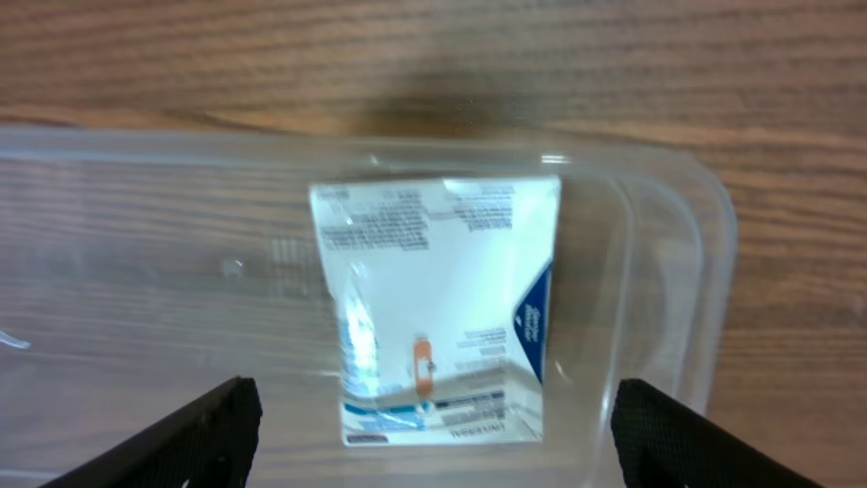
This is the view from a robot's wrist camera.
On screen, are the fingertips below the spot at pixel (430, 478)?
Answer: No.
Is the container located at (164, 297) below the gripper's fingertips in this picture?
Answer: No.
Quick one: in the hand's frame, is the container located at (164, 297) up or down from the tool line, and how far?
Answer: You'd move 43mm down.
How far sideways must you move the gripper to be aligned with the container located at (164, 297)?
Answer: Roughly 131mm left for the container located at (164, 297).
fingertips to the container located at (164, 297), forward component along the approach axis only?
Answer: 111mm.
